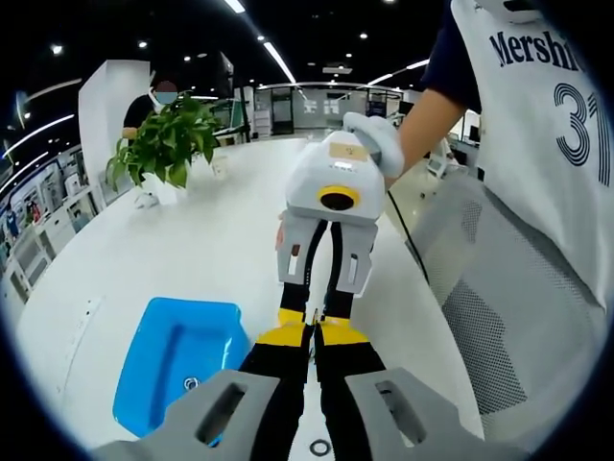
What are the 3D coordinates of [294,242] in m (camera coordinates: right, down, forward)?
(-0.014, 0.009, 0.174)

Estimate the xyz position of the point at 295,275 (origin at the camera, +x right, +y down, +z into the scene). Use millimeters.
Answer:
(-12, 36, 165)

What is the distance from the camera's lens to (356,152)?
127 mm

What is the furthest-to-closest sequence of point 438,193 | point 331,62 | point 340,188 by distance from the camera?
point 331,62
point 438,193
point 340,188

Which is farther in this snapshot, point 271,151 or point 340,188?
point 271,151

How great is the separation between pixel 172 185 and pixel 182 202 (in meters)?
0.064

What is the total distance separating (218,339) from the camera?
19.5cm

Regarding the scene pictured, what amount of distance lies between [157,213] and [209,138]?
27.7 centimetres

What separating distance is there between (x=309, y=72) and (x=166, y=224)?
5976 mm

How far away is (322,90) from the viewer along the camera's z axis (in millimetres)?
5061

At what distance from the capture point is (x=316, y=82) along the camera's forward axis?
4.972 m

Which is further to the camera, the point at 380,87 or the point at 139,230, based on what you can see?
the point at 380,87

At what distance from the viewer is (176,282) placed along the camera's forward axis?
0.270 metres

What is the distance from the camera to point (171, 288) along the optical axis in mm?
259

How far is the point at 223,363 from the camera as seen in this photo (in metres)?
0.169

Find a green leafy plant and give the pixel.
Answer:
(168, 144)

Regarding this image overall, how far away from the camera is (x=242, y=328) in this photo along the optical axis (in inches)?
7.39

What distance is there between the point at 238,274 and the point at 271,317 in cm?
9.8
